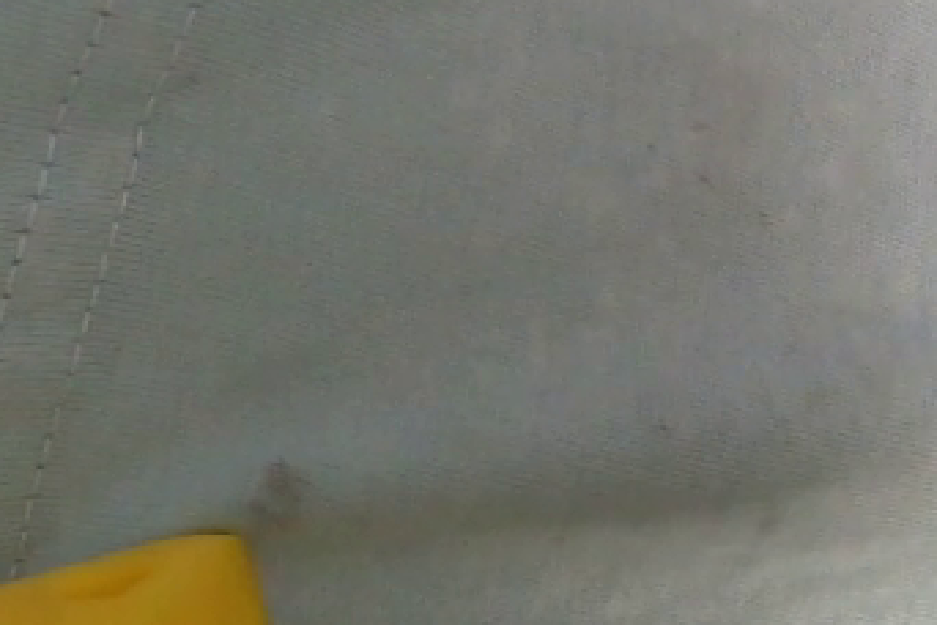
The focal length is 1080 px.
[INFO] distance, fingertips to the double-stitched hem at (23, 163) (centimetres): 6.0
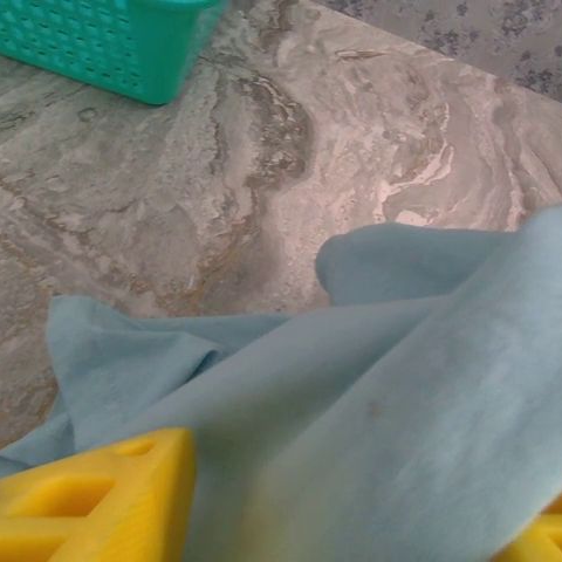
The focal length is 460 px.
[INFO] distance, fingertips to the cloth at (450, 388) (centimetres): 4.3
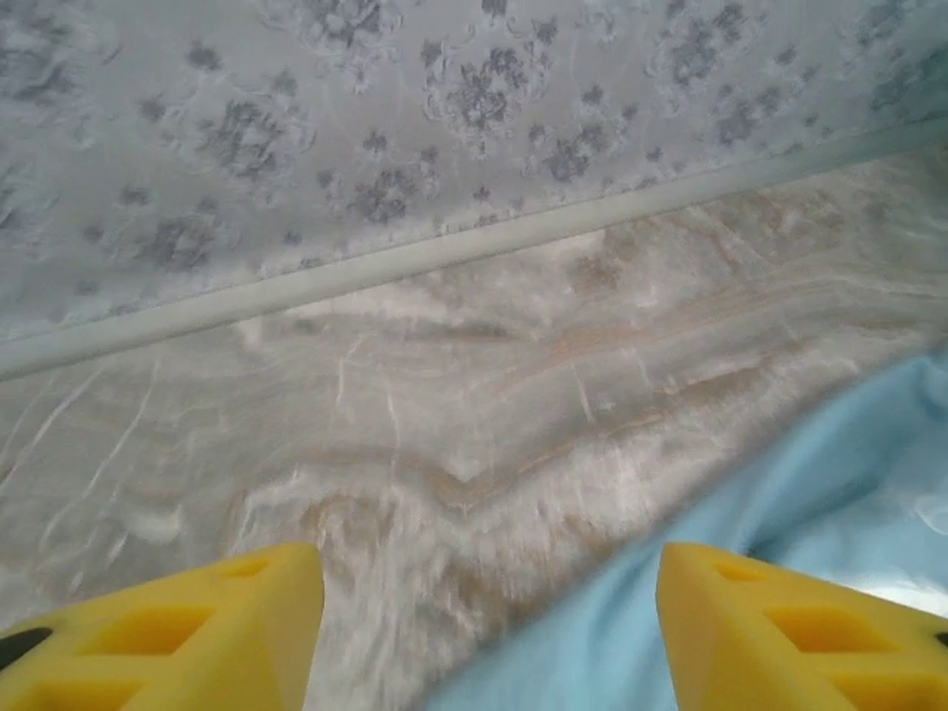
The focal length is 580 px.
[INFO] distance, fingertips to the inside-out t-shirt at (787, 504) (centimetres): 26.7
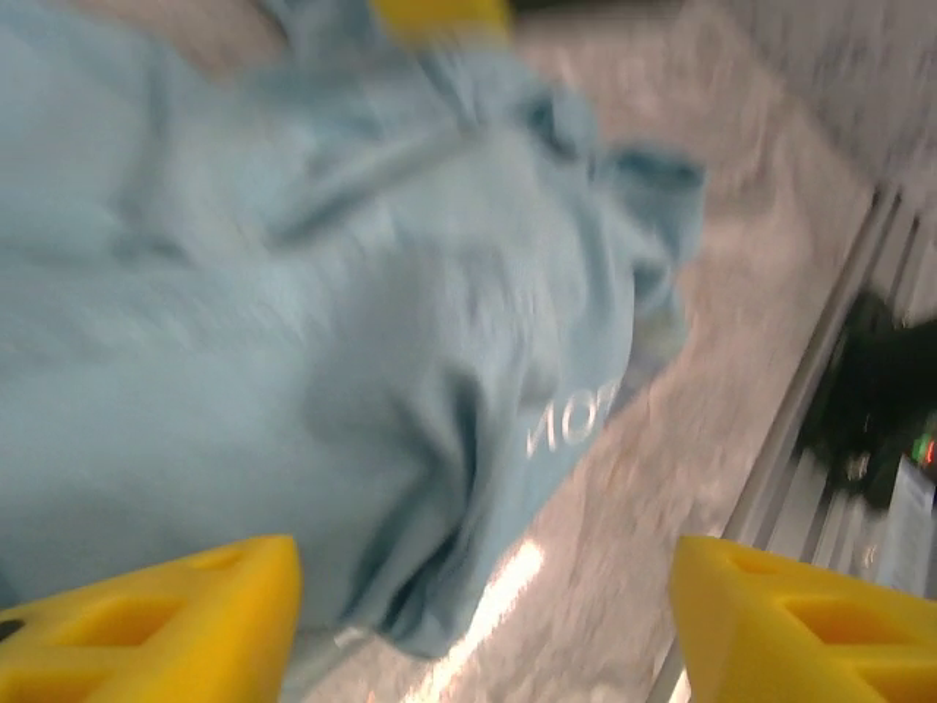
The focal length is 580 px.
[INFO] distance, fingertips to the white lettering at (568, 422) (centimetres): 11.9
